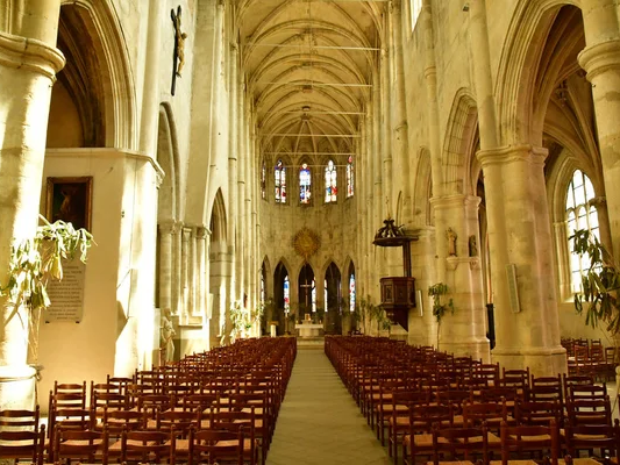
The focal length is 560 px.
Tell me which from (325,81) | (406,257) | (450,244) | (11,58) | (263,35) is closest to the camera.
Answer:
(11,58)

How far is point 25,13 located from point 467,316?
14.2 metres

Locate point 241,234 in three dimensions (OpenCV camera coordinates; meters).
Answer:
(-4.04, 0.10, 32.99)

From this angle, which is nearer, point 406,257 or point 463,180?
point 463,180

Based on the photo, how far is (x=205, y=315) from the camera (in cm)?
2135

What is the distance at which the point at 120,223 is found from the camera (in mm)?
11207

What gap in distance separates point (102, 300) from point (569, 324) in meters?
20.8

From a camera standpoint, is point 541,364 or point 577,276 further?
point 577,276

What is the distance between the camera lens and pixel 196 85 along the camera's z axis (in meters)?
21.6

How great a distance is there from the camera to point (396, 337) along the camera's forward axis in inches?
1037

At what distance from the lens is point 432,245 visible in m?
21.8

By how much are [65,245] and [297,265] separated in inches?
1629

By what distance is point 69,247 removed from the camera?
7.69 metres

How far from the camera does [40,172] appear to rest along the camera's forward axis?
7.36 meters

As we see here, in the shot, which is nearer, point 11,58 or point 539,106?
point 11,58

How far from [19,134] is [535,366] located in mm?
10397

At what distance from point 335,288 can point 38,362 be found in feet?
130

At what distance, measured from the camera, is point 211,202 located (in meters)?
21.9

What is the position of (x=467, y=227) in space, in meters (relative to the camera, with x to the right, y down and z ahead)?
(4.96, -0.17, 17.77)

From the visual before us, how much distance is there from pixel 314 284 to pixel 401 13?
92.0 feet

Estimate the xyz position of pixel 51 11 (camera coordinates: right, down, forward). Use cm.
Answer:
(-353, -303, 764)

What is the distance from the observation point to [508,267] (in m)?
12.3

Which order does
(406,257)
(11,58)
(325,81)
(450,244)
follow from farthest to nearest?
(325,81)
(406,257)
(450,244)
(11,58)
